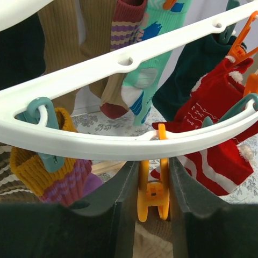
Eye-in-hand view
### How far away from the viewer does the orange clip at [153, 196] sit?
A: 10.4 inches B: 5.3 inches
B

